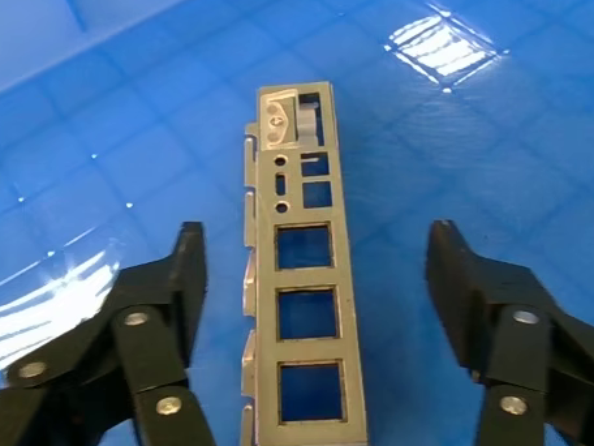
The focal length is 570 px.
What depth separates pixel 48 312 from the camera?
0.209 metres

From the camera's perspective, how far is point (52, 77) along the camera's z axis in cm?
28.0

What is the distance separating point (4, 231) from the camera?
0.232 meters

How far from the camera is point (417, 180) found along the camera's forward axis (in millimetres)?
226

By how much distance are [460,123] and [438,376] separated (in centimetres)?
11.0

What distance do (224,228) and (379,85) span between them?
9.8cm

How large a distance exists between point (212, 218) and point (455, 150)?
4.01 inches

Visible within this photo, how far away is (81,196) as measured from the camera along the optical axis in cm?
23.8

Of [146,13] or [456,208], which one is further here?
[146,13]

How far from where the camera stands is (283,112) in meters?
0.218

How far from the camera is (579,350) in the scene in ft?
0.376

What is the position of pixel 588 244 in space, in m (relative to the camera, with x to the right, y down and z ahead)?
(0.103, 0.008, 0.203)

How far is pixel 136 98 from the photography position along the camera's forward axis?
26.9cm

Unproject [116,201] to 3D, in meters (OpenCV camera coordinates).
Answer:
(-0.076, -0.009, 0.235)

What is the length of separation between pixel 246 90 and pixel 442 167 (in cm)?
9.7

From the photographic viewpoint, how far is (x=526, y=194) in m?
0.217

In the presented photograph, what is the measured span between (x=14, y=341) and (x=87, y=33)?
16.2 centimetres

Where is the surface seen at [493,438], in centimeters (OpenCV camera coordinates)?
(3.0, 3.4, 8.8)

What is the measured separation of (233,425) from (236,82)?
157 mm
